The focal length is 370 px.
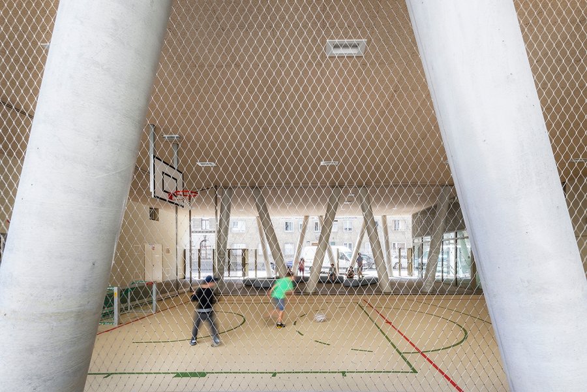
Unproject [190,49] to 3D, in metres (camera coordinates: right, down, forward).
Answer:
(-0.99, -1.41, 3.55)

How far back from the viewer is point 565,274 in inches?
43.4

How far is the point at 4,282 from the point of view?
114cm

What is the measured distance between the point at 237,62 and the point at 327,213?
8330 mm

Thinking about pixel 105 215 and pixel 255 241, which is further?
pixel 255 241

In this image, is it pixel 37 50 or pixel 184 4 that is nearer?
pixel 184 4

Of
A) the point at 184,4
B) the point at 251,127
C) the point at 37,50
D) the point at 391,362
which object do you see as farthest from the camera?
the point at 251,127

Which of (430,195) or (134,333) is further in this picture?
(430,195)

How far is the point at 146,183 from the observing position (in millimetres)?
9594

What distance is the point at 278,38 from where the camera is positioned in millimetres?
3414

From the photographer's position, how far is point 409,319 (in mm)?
7434

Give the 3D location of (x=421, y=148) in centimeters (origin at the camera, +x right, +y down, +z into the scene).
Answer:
(236, -87, 685)

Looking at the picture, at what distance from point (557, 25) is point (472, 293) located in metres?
10.1

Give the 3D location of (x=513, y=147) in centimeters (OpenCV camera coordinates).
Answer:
(67, -14, 112)

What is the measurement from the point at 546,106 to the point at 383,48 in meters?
2.77

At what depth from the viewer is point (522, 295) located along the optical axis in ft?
3.65

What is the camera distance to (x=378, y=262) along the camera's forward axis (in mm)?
11312

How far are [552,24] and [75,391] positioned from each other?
4.14m

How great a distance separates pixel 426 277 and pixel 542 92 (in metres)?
8.40

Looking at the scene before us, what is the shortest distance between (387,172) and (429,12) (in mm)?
8063

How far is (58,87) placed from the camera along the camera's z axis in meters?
1.16

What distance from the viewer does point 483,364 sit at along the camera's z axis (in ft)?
13.7

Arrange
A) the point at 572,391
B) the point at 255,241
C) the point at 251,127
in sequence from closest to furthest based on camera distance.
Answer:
the point at 572,391 < the point at 251,127 < the point at 255,241
